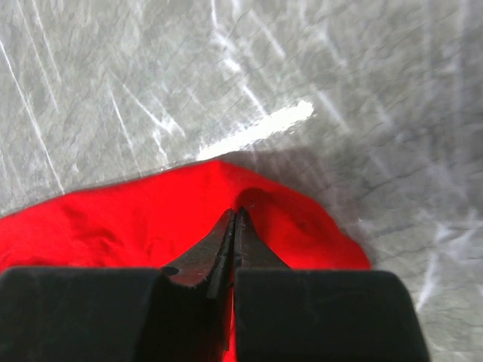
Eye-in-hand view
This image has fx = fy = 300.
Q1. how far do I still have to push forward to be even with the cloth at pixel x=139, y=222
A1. 0.035 metres

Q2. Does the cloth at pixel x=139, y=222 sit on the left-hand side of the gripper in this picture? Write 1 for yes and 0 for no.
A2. 1

